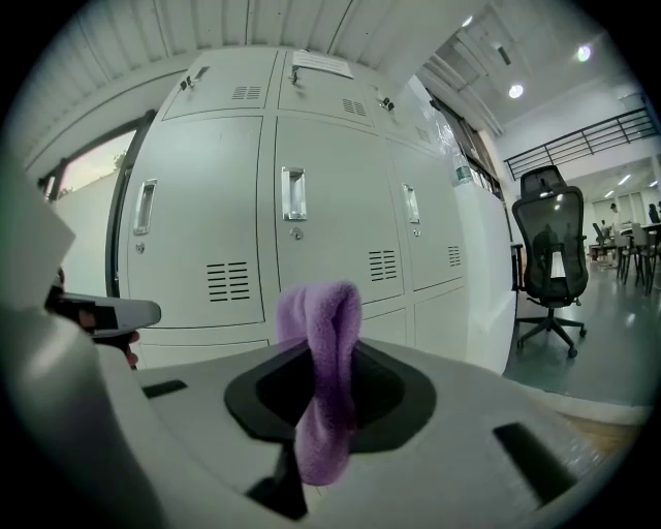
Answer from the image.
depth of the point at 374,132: 353 mm
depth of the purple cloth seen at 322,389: 84 mm
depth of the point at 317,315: 89 mm
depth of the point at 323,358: 83 mm
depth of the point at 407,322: 336 mm
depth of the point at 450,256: 415 mm
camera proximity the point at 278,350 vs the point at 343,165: The point at 278,350
